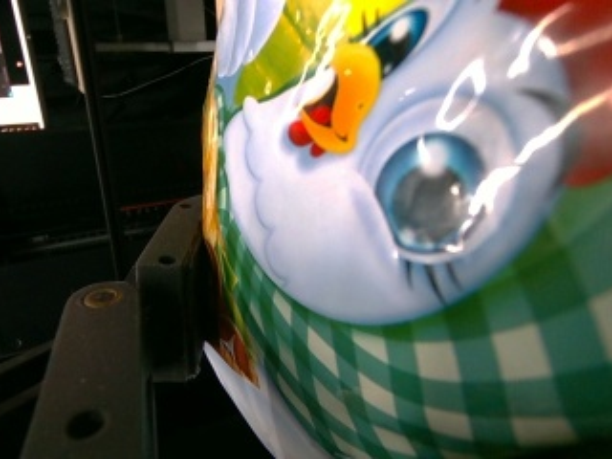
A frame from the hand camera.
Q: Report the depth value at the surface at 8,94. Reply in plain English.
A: It's about 131.9 cm away.
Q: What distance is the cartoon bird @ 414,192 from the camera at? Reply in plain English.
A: 5.7 cm or so.
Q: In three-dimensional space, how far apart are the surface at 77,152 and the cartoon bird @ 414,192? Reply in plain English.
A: approx 177.3 cm
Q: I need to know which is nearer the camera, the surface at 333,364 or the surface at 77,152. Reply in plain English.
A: Closer: the surface at 333,364
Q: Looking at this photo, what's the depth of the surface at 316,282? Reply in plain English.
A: About 6.7 cm from the camera.
